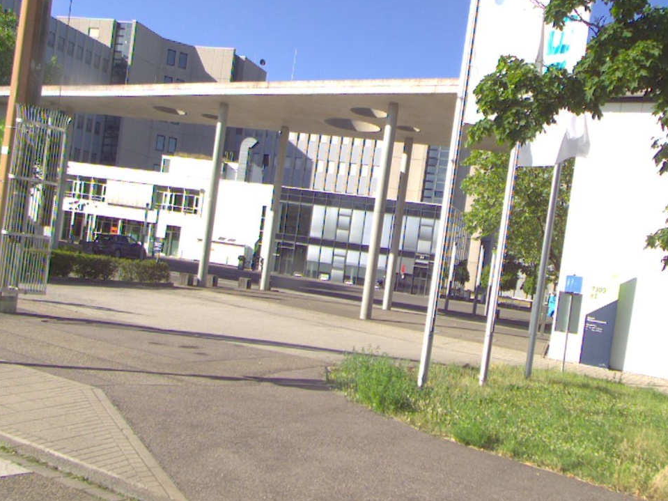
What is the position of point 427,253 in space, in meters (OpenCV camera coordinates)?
(8.40, 0.27, 60.91)

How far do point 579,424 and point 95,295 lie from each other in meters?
15.6

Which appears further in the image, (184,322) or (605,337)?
(605,337)

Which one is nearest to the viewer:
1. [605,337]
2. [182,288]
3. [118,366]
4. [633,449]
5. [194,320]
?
[633,449]

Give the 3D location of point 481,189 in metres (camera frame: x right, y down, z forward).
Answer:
(8.19, -3.21, 37.65)

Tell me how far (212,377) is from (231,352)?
2.28m

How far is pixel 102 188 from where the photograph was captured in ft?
237

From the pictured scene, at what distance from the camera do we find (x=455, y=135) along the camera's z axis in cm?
1032

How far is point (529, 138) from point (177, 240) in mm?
73952

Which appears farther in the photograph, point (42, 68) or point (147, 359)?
point (42, 68)

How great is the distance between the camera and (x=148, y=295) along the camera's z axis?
936 inches

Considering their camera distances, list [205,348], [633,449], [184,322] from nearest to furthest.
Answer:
[633,449] < [205,348] < [184,322]

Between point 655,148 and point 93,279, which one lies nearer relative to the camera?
point 655,148

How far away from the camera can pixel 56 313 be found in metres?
13.8

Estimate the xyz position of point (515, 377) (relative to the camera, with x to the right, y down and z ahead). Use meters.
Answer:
(3.66, 2.46, 13.56)

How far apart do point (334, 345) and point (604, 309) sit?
8.92m

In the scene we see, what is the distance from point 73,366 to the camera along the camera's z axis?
8.42 meters

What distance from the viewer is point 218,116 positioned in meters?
33.6

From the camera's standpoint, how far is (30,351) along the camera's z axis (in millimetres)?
9088

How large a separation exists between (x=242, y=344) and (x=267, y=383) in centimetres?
386

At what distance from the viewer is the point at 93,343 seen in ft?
33.8

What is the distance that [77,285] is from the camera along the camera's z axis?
23744 mm

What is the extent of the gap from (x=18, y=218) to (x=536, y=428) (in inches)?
347
